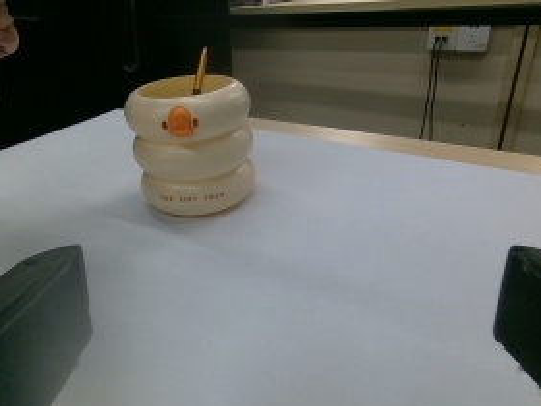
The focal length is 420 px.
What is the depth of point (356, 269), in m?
0.275
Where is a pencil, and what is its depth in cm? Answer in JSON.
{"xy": [198, 80], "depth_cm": 36.7}
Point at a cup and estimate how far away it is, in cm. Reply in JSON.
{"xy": [192, 130], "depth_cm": 30.5}
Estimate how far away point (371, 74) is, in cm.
146.2
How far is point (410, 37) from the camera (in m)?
1.344
